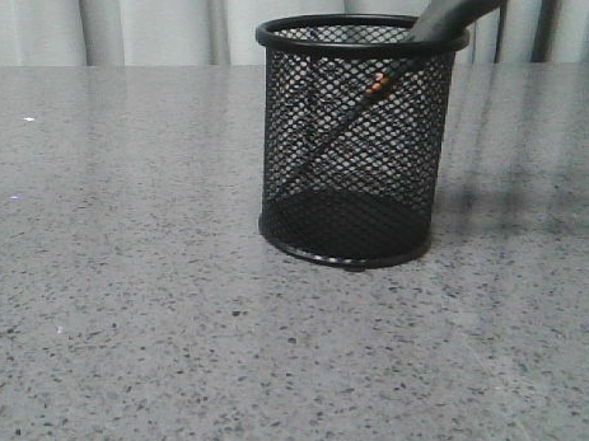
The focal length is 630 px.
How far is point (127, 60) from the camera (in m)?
0.681
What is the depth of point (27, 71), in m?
0.674
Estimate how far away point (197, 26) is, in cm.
66.6
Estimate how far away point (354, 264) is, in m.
0.270
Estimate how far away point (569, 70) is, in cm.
67.6
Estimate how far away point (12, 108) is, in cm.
73.4
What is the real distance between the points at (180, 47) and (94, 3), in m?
0.115
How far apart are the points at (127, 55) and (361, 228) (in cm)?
47.8
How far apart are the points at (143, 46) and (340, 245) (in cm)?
45.9
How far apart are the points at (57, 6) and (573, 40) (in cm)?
54.8
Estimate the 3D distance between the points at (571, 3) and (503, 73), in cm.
9.3
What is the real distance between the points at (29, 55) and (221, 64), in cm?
21.4
